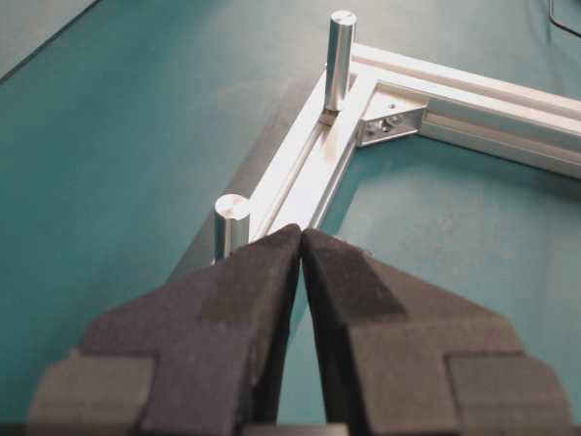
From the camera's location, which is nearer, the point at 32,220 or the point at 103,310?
the point at 103,310

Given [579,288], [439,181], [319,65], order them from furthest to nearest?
[319,65], [439,181], [579,288]

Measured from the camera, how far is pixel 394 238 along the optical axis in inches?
12.38

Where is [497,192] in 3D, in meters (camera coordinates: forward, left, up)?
(0.343, -0.114, 0.014)

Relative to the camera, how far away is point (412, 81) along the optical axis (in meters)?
0.361

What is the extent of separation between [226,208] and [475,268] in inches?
6.07

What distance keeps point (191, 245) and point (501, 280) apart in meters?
0.151

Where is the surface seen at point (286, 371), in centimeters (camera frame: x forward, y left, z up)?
(25.9, 0.2, -6.4)

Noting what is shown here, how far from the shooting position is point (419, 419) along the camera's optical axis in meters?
0.065

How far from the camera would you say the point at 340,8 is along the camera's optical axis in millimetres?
468

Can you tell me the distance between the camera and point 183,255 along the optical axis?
299 mm

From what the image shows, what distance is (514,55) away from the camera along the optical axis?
1.444 feet

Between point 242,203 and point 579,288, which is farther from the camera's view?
point 579,288

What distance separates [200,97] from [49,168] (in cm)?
10.1

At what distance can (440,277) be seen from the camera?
29.9 centimetres

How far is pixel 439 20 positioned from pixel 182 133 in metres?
0.227

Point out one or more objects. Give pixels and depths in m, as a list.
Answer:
- metal post (231, 219): 0.200 m

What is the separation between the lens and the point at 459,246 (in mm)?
314
